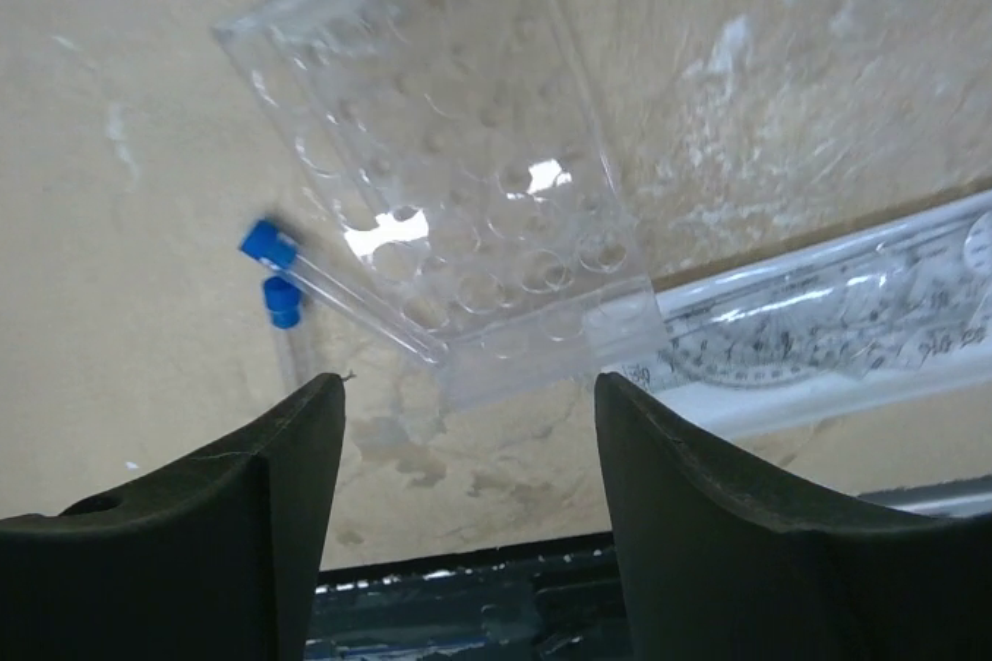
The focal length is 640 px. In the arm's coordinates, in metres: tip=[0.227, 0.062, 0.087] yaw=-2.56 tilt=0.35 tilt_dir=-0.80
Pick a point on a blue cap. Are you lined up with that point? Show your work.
Blue cap: pixel (268, 244)
Spot straight below the gripper: (487, 243)
Offset right in the image ≈ -0.073 m
Offset up in the image ≈ 0.002 m
Image right, in the arm's axes = (cos(yaw), sin(yaw)) = (cos(-2.56), sin(-2.56)) = (-0.836, -0.549)
Image up, in the arm's axes = (-sin(yaw), cos(yaw)) = (0.549, -0.836)
Move = offset right × image right + offset up × image up = -0.073 × (-0.836, -0.549) + 0.002 × (0.549, -0.836) = (0.062, 0.038) m
New position = tip + move = (0.227, 0.062) + (0.062, 0.038) = (0.289, 0.100) m
Distance to move = √(0.062² + 0.038²) = 0.073 m
Lined up (within 0.02 m)? 0.073 ≥ 0.02, so no
